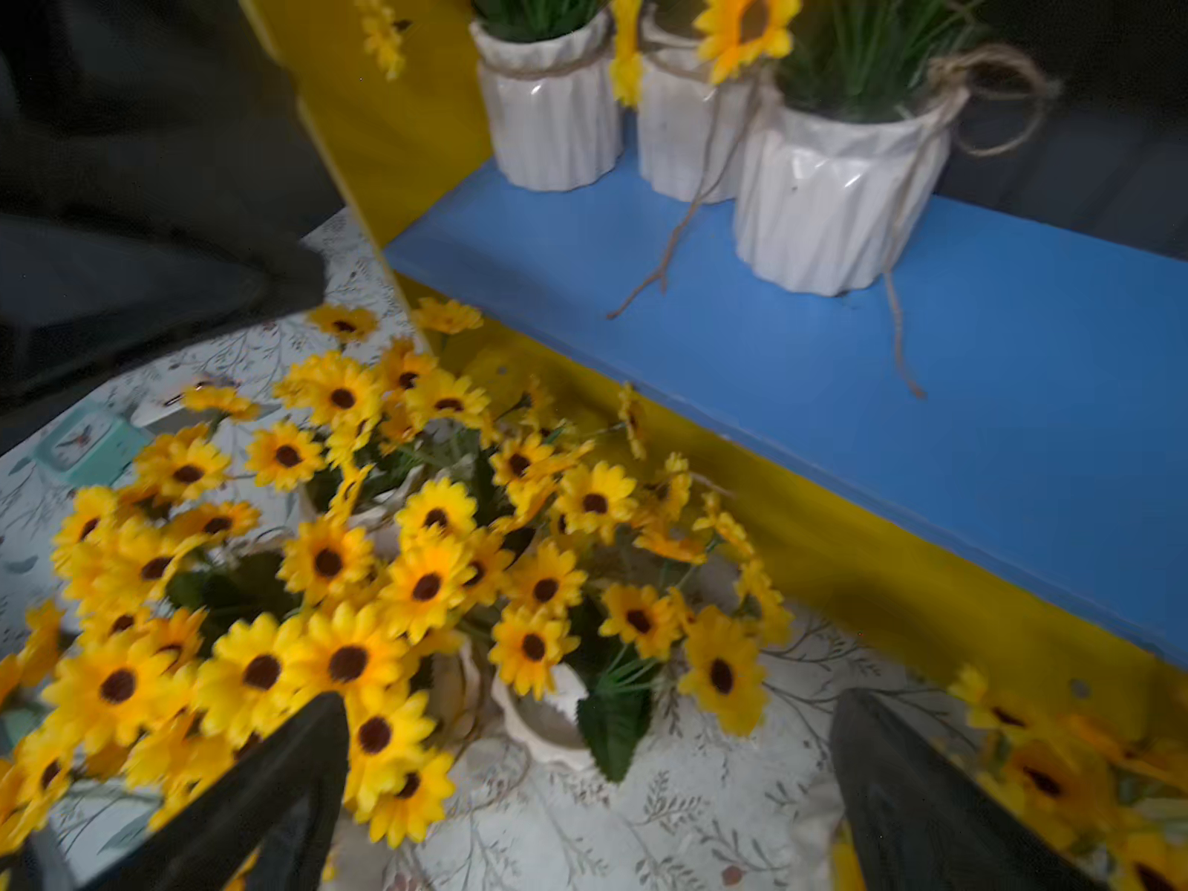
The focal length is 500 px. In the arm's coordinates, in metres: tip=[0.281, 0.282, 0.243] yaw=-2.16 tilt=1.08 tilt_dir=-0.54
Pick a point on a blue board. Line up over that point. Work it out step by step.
Blue board: pixel (1111, 456)
Going straight down, the gripper lands at: (631, 777)
Error right in the picture ≈ 0.210 m
Error up in the picture ≈ 0.107 m
Picture right, in the arm's axes = (cos(yaw), sin(yaw)) = (cos(-2.16), sin(-2.16)) = (-0.556, -0.831)
Picture up, in the arm's axes = (-sin(yaw), cos(yaw)) = (0.831, -0.556)
Move = error right × picture right + error up × picture up = 0.210 × (-0.556, -0.831) + 0.107 × (0.831, -0.556) = (-0.028, -0.234) m
Goal = tip + move = (0.281, 0.282) + (-0.028, -0.234) = (0.253, 0.048) m
Length of the move = √((-0.028)² + (-0.234)²) = 0.236 m
Lined up to begin with (within 0.02 m)? 0.236 ≥ 0.02, so no
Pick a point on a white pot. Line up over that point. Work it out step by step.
White pot: pixel (557, 143)
Going straight down, the gripper lands at: (631, 777)
Error right in the picture ≈ -0.036 m
Error up in the picture ≈ 0.317 m
Picture right, in the arm's axes = (cos(yaw), sin(yaw)) = (cos(-2.16), sin(-2.16)) = (-0.556, -0.831)
Picture up, in the arm's axes = (-sin(yaw), cos(yaw)) = (0.831, -0.556)
Move = error right × picture right + error up × picture up = -0.036 × (-0.556, -0.831) + 0.317 × (0.831, -0.556) = (0.283, -0.146) m
Goal = tip + move = (0.281, 0.282) + (0.283, -0.146) = (0.564, 0.136) m
Length of the move = √(0.283² + (-0.146)²) = 0.318 m
Lined up to begin with (within 0.02 m)? 0.318 ≥ 0.02, so no
